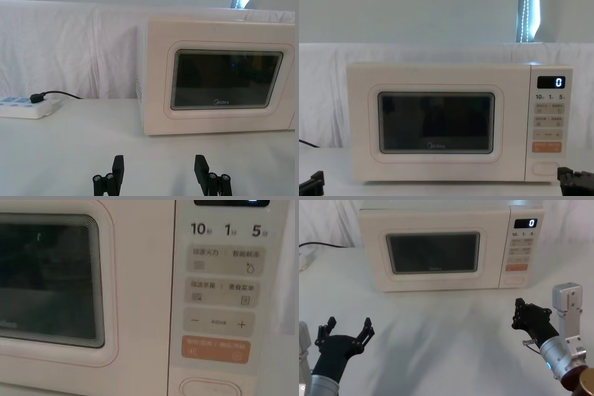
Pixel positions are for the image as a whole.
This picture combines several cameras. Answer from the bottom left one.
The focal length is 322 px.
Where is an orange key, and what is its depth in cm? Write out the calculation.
Pixel: (215, 349)
Endpoints: (182, 346), (249, 352)
Size in pixels = √((249 - 182)² + (352 - 346)²) = 67 px
True size ≈ 5.7 cm
Distance from the camera = focal length · true size / size in pixels = 322 · 5.7 / 67 = 27.4 cm
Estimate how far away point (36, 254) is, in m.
0.28
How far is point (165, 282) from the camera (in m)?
0.26
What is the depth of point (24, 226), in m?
0.27
